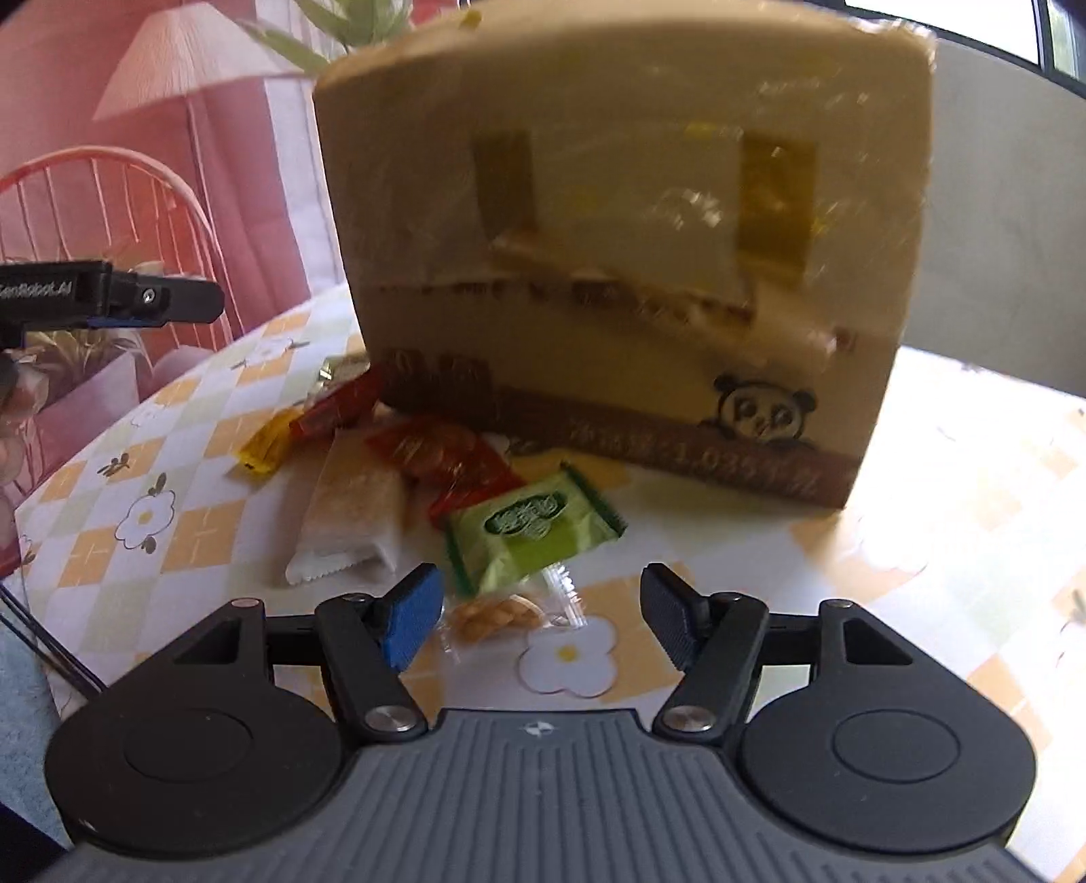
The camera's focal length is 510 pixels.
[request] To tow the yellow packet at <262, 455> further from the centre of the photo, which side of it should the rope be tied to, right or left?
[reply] left
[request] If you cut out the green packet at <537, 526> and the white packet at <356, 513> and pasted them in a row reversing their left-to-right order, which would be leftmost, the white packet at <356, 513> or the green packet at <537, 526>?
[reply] the green packet
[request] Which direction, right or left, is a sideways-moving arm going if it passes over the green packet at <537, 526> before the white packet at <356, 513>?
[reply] left
